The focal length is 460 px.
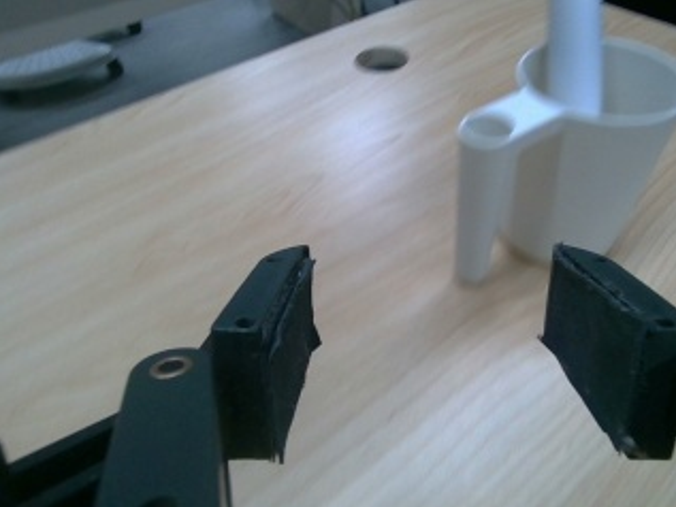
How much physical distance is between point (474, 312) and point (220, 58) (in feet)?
5.573

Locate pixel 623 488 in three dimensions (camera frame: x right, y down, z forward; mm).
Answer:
(113, 94, 173)

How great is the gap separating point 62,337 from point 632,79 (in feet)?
1.044

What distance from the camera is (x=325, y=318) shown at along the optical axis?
0.242 meters

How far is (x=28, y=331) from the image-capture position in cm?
25.9

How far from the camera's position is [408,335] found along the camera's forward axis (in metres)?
0.230

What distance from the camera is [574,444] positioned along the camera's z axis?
0.186 metres

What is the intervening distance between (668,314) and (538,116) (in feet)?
0.463

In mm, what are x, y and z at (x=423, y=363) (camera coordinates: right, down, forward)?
(41, 53, 219)

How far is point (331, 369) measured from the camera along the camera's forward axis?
22.3cm

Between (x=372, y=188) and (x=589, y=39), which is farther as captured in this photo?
(x=372, y=188)

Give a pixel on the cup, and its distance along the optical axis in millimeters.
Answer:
(578, 158), 198 millimeters

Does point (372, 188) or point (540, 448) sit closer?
point (540, 448)

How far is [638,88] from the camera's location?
8.38 inches

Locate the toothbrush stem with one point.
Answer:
[574,52]

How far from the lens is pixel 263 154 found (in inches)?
13.45

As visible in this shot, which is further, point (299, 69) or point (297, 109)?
point (299, 69)

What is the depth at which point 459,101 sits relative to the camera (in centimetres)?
36.4

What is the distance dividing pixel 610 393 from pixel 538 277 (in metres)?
0.181
